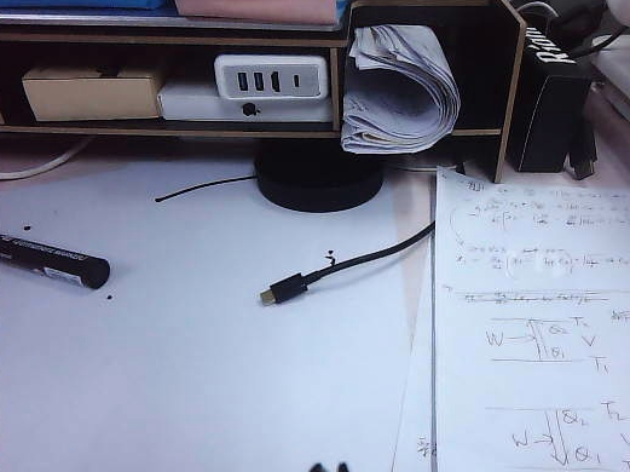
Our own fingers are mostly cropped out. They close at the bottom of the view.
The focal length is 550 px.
Q: how much left or right till im lined up with the black marker at 59,264
Use millimetres. A rough figure will do.
A: Roughly 181 millimeters to the left for the black marker at 59,264.
Q: how far do the fingers have to go forward to get to the black marker at 59,264
Use millimetres. A rough figure will do.
A: 201 millimeters.
